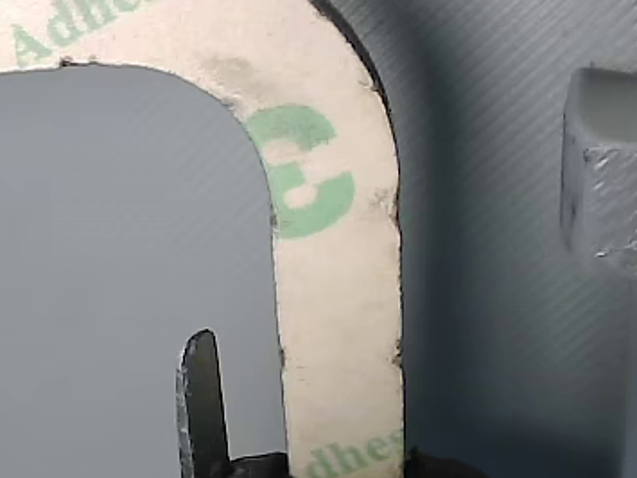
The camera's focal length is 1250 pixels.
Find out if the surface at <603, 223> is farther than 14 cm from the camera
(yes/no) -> no
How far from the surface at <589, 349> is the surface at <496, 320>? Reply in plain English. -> Roughly 1.1 cm.
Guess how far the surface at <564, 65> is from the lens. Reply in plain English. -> It's about 12.4 cm away.
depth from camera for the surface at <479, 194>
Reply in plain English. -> Maybe 13.3 cm.
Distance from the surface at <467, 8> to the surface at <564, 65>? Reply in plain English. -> Straight line: 1.1 cm.
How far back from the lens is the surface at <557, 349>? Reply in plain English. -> Approximately 13.8 cm.
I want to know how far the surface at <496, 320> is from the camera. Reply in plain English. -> That's 13.9 cm.
